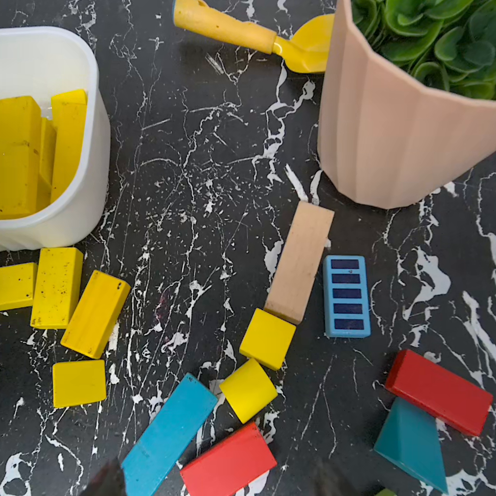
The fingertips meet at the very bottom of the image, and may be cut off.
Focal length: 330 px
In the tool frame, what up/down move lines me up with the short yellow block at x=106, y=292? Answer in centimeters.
The gripper's vertical error to the short yellow block at x=106, y=292, expressed in its own frame, is 2.6 cm down.

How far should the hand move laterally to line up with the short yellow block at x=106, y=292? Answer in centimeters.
The off-center distance of the short yellow block at x=106, y=292 from the gripper centerline is 9.1 cm left.

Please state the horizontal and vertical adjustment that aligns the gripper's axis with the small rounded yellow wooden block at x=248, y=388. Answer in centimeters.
To line the gripper up with the small rounded yellow wooden block at x=248, y=388 in its own frame, it should move 1.7 cm right and 6.4 cm down.

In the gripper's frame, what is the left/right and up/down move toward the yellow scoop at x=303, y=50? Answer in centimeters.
The in-plane displacement from the gripper axis to the yellow scoop at x=303, y=50 amounts to 7.6 cm right and 14.1 cm up.

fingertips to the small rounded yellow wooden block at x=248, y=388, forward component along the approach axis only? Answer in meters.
Along the gripper's pointing direction, the small rounded yellow wooden block at x=248, y=388 lies ahead of the fingertips by 0.105 m.

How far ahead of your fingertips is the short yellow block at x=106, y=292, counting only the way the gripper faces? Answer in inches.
The gripper's remaining advance to be level with the short yellow block at x=106, y=292 is 6.4 in.

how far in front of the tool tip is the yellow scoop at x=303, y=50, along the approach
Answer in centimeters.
The fingertips would come level with the yellow scoop at x=303, y=50 after a forward move of 31.0 cm.

